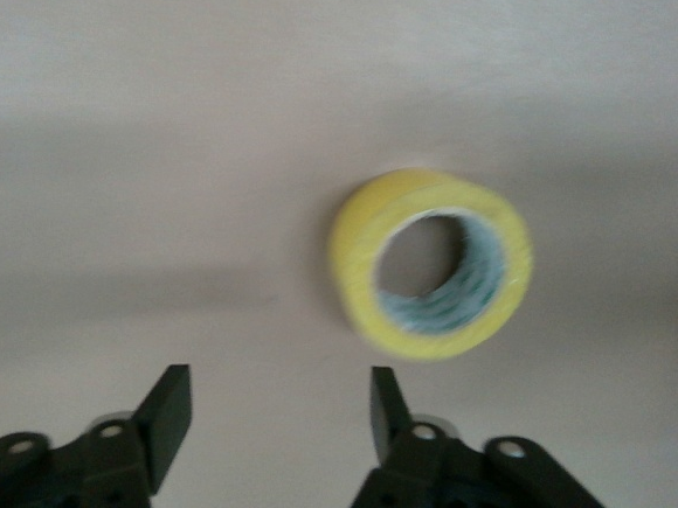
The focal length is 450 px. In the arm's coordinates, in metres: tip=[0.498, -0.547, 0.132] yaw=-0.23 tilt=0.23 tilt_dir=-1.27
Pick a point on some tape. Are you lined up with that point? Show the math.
Tape: pixel (433, 263)
Spot straight below the gripper: (267, 271)
Error right in the image ~ 0.110 m
Error up in the image ~ 0.000 m
Image right, in the arm's axes = (cos(yaw), sin(yaw)) = (cos(-0.23), sin(-0.23)) = (0.974, -0.228)
Image up, in the arm's axes = (-sin(yaw), cos(yaw)) = (0.228, 0.974)
Move = error right * image right + error up * image up = 0.110 * (0.974, -0.228) + 0.000 * (0.228, 0.974) = (0.107, -0.025) m
New position = tip + move = (0.498, -0.547) + (0.107, -0.025) = (0.605, -0.572) m
Length of the move = sqrt(0.107**2 + (-0.025)**2) = 0.110 m
Lined up (within 0.02 m)? 0.110 >= 0.02, so no
